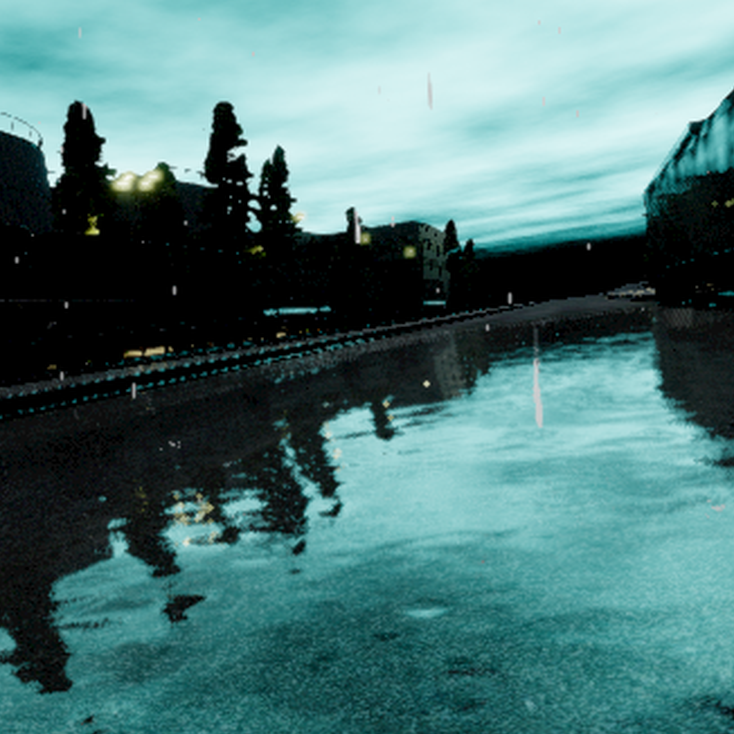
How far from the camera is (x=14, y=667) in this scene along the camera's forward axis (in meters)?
1.66

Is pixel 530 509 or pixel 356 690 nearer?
pixel 356 690

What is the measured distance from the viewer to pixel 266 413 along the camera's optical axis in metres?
6.52

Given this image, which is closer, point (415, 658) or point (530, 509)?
point (415, 658)

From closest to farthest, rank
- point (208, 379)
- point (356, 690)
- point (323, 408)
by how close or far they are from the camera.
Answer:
point (356, 690), point (323, 408), point (208, 379)

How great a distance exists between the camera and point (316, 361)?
51.6ft

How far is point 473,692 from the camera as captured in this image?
4.18 feet

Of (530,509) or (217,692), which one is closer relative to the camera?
(217,692)

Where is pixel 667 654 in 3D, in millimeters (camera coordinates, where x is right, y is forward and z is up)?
(572, 1317, -549)

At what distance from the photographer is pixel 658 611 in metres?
1.50

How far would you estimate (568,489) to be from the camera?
8.47 ft

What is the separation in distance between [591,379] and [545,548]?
4149mm

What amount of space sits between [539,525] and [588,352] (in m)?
6.87

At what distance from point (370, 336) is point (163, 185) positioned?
2855cm

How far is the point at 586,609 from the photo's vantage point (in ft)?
5.12

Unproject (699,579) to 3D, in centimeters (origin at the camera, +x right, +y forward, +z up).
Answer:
(78, 164, -50)

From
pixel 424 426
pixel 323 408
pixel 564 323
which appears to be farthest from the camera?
pixel 564 323

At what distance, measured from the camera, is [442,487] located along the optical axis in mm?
2865

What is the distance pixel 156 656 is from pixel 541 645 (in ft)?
2.84

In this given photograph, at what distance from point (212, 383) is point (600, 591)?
11.0 meters

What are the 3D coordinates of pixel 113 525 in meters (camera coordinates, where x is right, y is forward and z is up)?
(-1.04, 2.94, -0.66)

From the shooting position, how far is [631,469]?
2.76 meters

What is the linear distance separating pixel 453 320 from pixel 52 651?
46.2 m
